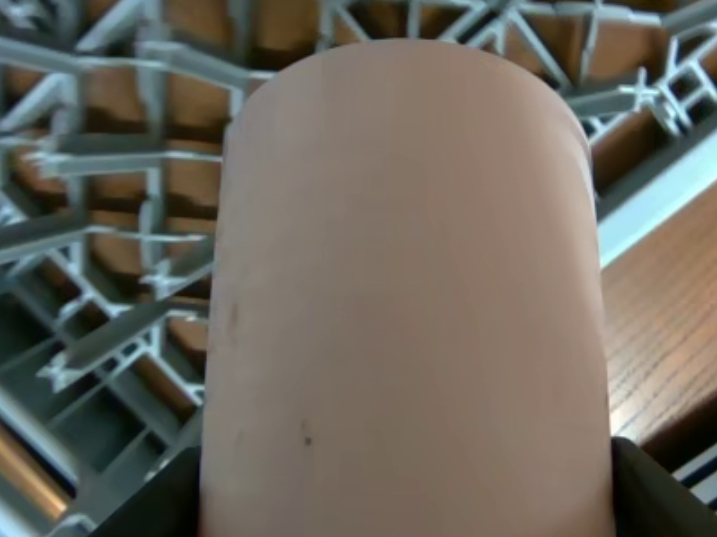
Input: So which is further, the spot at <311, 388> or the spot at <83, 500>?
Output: spot at <83, 500>
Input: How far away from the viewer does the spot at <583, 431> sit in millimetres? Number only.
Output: 77
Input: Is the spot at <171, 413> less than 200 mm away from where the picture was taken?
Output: no
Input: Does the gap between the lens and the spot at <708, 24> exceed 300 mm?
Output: no
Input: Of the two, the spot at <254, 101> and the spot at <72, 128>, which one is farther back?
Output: spot at <72, 128>
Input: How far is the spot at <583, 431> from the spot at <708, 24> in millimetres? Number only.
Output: 231
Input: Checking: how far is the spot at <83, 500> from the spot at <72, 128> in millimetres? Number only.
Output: 162
